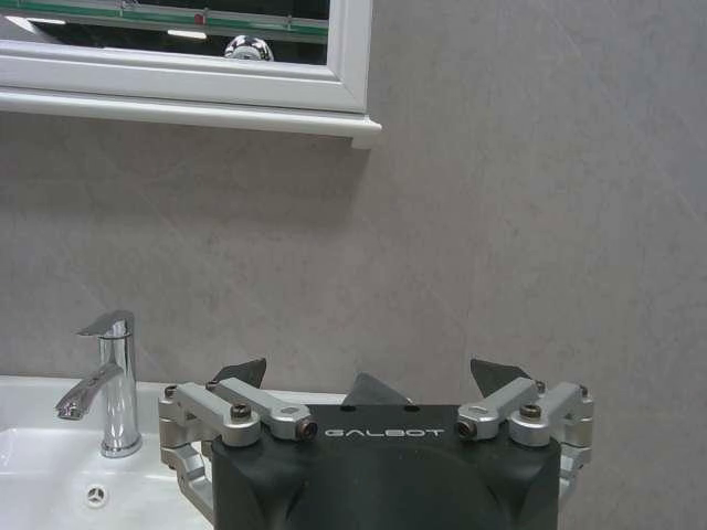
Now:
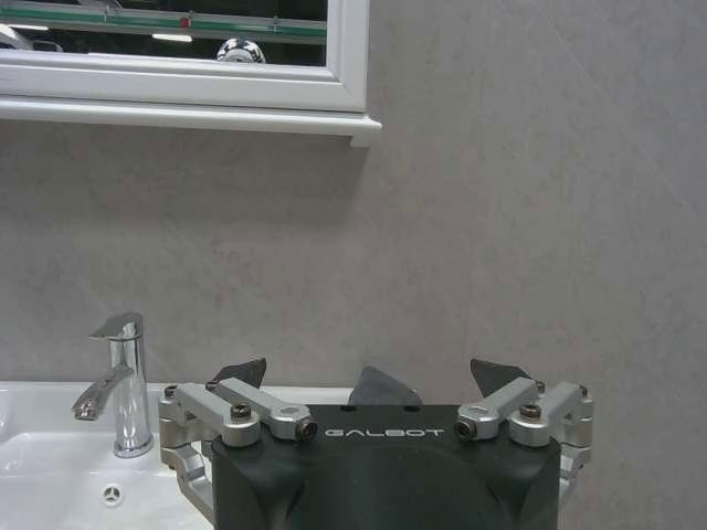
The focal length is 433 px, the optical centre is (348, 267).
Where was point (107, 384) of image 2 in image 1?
[95, 383]
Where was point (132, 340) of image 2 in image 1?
[121, 339]
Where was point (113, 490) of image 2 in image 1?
[97, 491]
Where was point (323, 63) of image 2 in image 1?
[323, 62]
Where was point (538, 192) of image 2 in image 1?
[543, 200]
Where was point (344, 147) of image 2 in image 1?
[344, 148]
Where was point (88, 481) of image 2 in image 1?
[74, 482]
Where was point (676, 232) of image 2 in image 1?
[686, 245]
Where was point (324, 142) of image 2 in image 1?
[324, 143]
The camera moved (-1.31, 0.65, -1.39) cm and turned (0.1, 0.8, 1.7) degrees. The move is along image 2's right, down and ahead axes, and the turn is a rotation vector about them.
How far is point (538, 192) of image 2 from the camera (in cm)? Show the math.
In image 1: (543, 200)
Lens distortion: small
Without the rotation = (543, 200) rotated by (-0.1, -0.8, -1.7) degrees = (534, 196)
Parallax in x = 534 − 538 = -4 px, too small to triangulate
Depth by eye ≈ 65.0 cm
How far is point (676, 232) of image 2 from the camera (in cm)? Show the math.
In image 1: (686, 245)
Lens distortion: small
Without the rotation = (686, 245) rotated by (-0.1, -0.8, -1.7) degrees = (676, 236)
Parallax in y = 236 − 232 = 4 px, too small to triangulate
Depth by eye ≈ 66.7 cm
